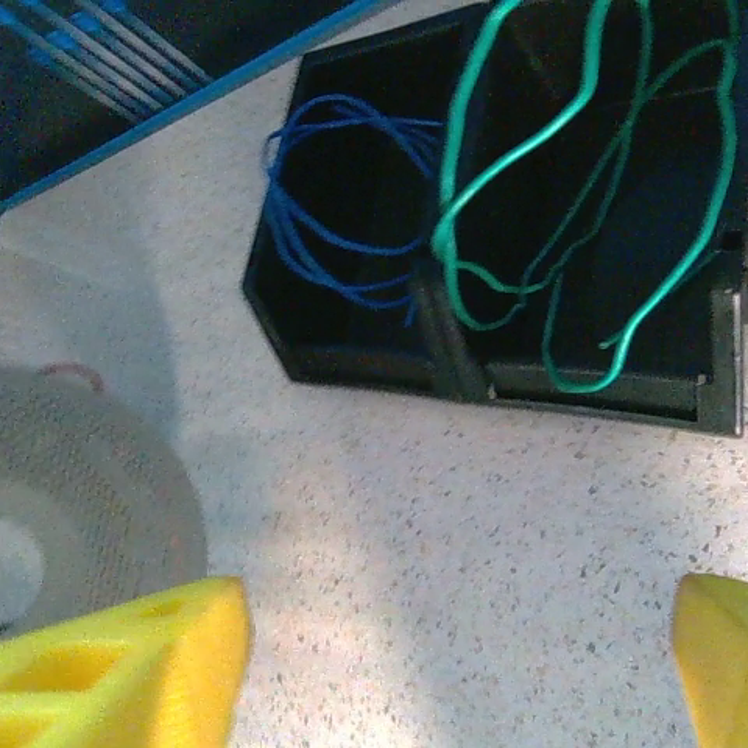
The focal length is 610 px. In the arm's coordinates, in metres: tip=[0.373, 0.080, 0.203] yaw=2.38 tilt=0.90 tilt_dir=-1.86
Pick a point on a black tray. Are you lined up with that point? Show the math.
Black tray: pixel (606, 396)
Going straight down, the gripper lands at: (694, 585)
Offset right in the image ~ -0.018 m
Offset up in the image ~ 0.074 m
Image right, in the arm's axes = (cos(yaw), sin(yaw)) = (cos(2.38), sin(2.38)) = (-0.724, 0.690)
Image up, in the arm's axes = (-sin(yaw), cos(yaw)) = (-0.690, -0.724)
Move = offset right * image right + offset up * image up = -0.018 * (-0.724, 0.690) + 0.074 * (-0.690, -0.724) = (-0.038, -0.066) m
Goal = tip + move = (0.373, 0.080) + (-0.038, -0.066) = (0.335, 0.014) m
Distance to move = sqrt((-0.038)**2 + (-0.066)**2) = 0.076 m
Lined up (within 0.02 m)? 0.076 >= 0.02, so no
